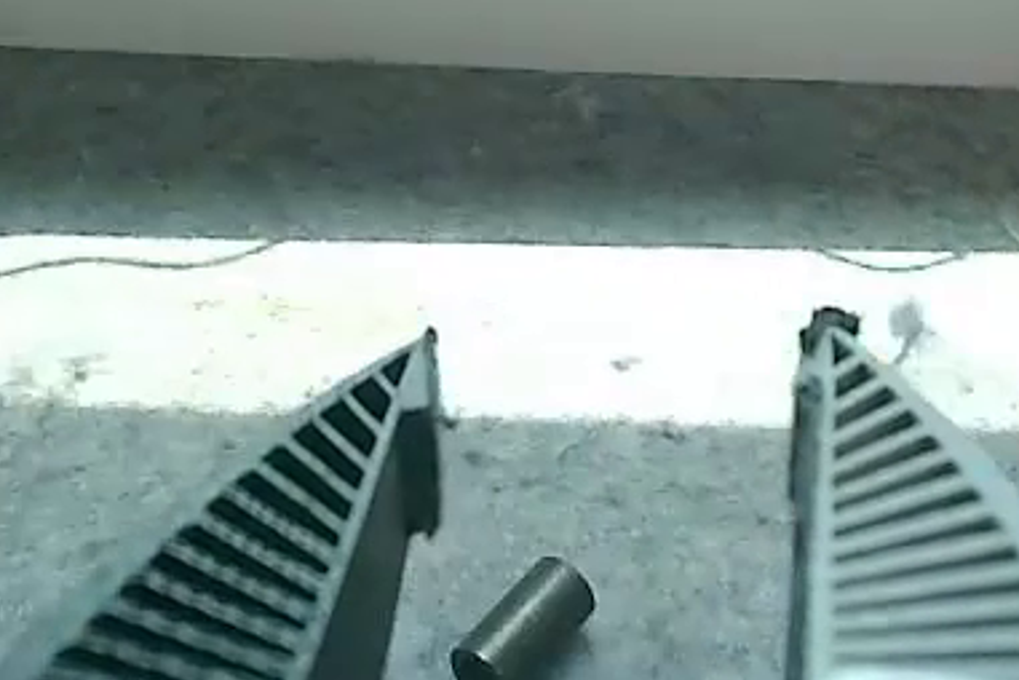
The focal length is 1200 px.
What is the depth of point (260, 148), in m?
0.44
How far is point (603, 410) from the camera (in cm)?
35.4
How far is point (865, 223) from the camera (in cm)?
44.8
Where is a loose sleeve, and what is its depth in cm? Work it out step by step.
Pixel: (528, 630)
Endpoints: (493, 606), (552, 665)
Apparent span = √((552 − 493)² + (665 − 606)²) = 83 px
Real span ≈ 1.8 cm
Distance = focal length × real span / apparent span = 1200 × 1.8 / 83 = 26.0 cm
